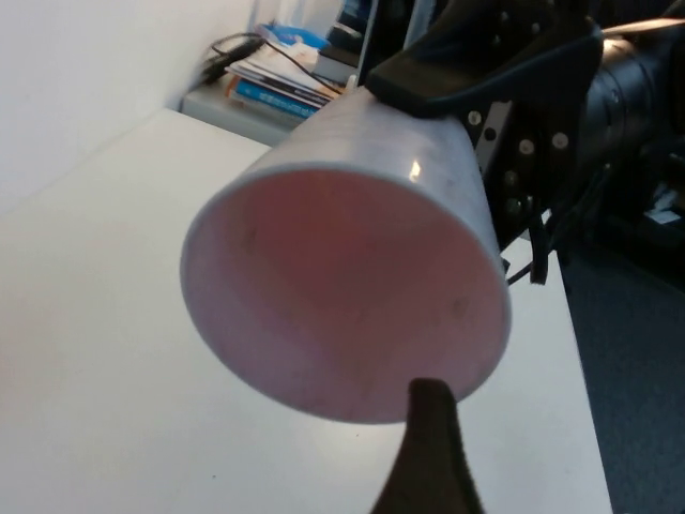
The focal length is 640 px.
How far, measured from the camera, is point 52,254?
63.6 cm

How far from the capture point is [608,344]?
2.266 m

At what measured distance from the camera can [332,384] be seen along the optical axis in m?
0.178

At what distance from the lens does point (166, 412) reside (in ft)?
1.695

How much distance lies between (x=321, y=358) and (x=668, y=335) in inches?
103.16

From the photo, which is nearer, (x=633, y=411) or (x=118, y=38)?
(x=118, y=38)

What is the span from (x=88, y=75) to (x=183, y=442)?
0.442 m

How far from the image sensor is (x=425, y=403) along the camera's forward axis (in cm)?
10.0

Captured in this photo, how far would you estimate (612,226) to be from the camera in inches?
111.79

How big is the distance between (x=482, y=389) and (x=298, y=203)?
0.534 meters

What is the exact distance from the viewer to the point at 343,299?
198 millimetres

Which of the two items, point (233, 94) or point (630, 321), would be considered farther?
point (630, 321)

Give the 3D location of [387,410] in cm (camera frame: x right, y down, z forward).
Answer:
(1.3, 3.8, 17.0)

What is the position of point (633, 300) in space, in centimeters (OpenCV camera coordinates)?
(118.8, 14.0, 262.8)

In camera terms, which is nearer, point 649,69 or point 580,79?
point 580,79

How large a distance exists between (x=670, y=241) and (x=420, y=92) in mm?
2940

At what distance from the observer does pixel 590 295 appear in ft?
8.375

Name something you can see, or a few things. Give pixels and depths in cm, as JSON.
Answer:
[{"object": "cup", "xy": [346, 295], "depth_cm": 19.9}]
